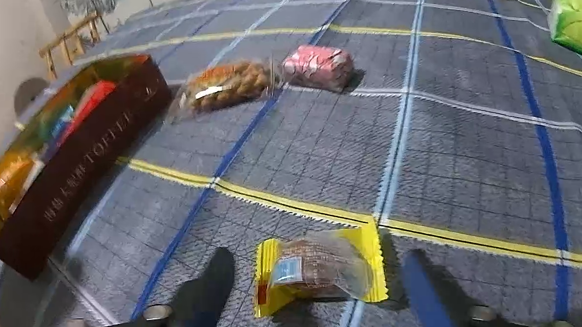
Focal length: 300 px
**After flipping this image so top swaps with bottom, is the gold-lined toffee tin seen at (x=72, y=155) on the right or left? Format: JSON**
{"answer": "left"}

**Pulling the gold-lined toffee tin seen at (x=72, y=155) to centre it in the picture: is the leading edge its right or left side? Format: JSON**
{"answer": "right"}

